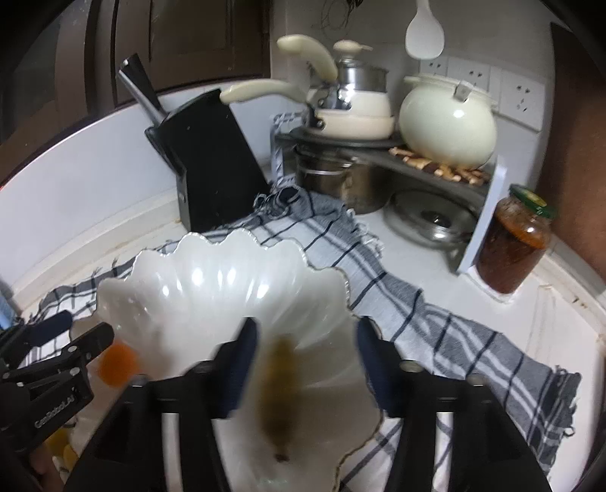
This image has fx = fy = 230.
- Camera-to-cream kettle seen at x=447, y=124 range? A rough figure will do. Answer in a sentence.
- I'd say 225 millimeters.
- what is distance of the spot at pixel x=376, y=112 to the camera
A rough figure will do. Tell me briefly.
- 311 millimeters from the camera.
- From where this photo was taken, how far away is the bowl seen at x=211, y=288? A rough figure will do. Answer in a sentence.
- Its depth is about 249 millimeters.
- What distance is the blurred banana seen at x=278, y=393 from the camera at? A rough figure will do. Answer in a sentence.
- Its depth is about 178 millimeters.
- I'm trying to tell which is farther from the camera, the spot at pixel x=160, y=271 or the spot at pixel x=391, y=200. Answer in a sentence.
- The spot at pixel x=391, y=200 is the more distant one.
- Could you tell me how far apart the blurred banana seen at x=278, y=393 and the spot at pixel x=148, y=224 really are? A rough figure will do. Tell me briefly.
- Just about 395 millimeters.
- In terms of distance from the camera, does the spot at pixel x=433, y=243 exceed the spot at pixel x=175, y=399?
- Yep
